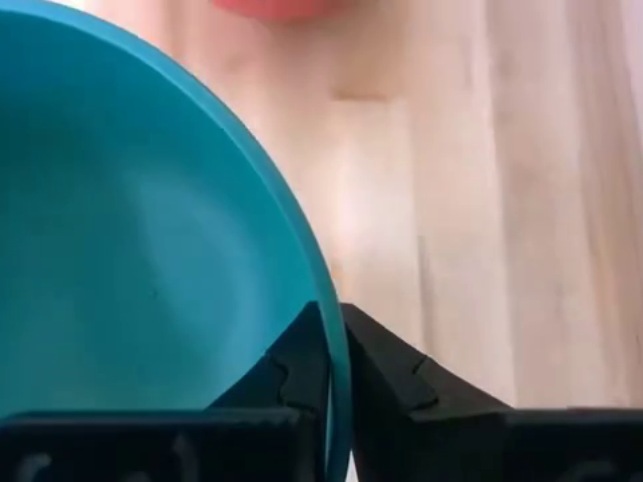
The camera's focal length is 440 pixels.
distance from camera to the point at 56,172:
12.4 cm
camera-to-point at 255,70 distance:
25.5 cm
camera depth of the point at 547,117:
24.6 cm
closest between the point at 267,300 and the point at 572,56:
the point at 267,300
